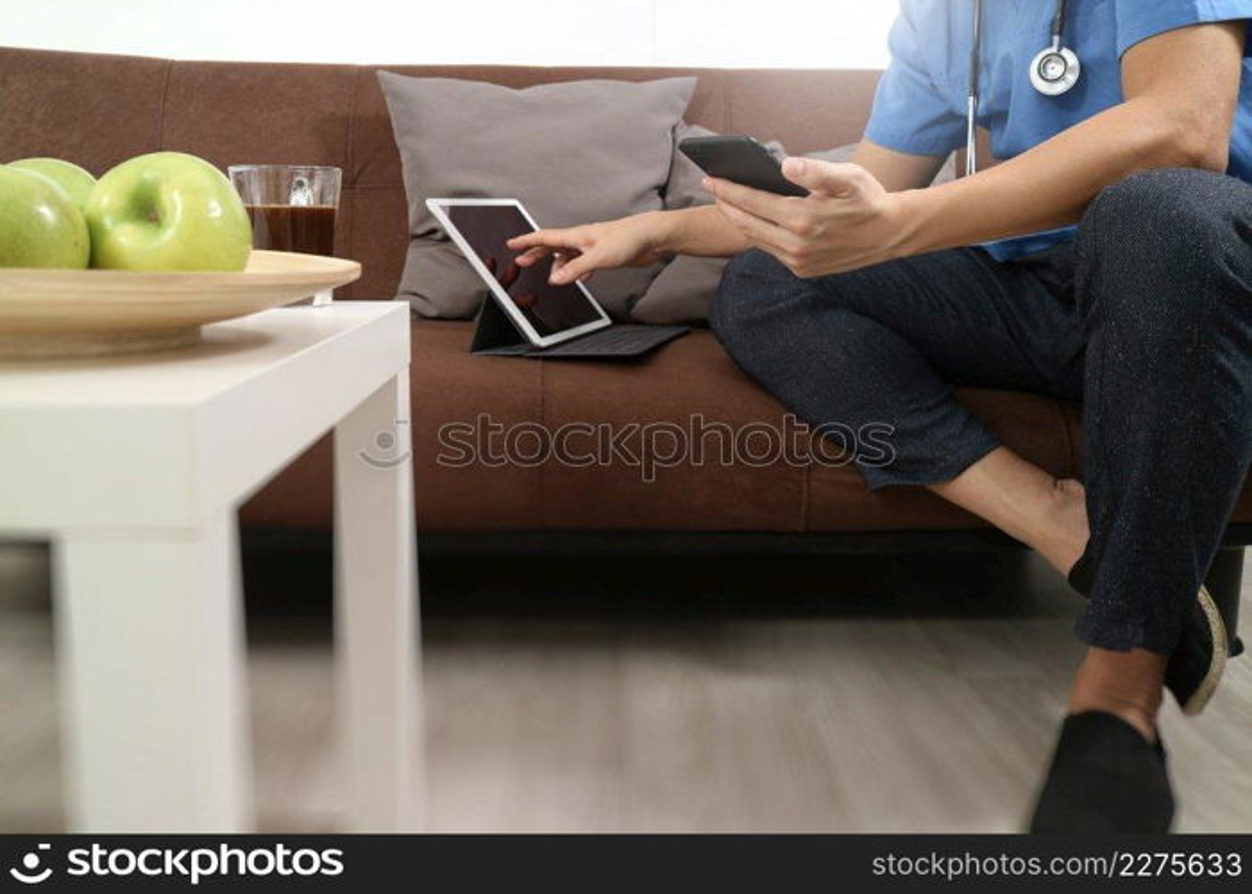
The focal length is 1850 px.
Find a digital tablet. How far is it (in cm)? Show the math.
Position in the image: (512, 279)
Edge pixels: (449, 199), (580, 335)
Span in pixels = √((580 − 449)² + (335 − 199)²) = 189 px
True span ≈ 24.2 cm
Depth = focal length × true span ÷ span in pixels = 1850 × 24.2 ÷ 189 = 236.9 cm
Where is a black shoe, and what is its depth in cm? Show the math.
Position in the image: (1190, 649)
Edge pixels: (1082, 555), (1220, 676)
Span in pixels = √((1220 − 1082)² + (676 − 555)²) = 184 px
True span ≈ 18.5 cm
Depth = focal length × true span ÷ span in pixels = 1850 × 18.5 ÷ 184 = 186.0 cm
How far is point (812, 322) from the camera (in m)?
2.223
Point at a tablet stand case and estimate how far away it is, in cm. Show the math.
Position in the image: (517, 344)
Edge pixels: (474, 333), (685, 331)
Span in pixels = √((685 − 474)² + (333 − 331)²) = 211 px
True span ≈ 26.9 cm
Depth = focal length × true span ÷ span in pixels = 1850 × 26.9 ÷ 211 = 235.9 cm
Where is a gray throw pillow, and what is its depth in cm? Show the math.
Position in the image: (528, 165)
Edge pixels: (406, 193), (671, 136)
Span in pixels = √((671 − 406)² + (193 − 136)²) = 271 px
True span ≈ 39.1 cm
Depth = focal length × true span ÷ span in pixels = 1850 × 39.1 ÷ 271 = 266.9 cm
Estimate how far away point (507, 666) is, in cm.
227.5
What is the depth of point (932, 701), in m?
2.174
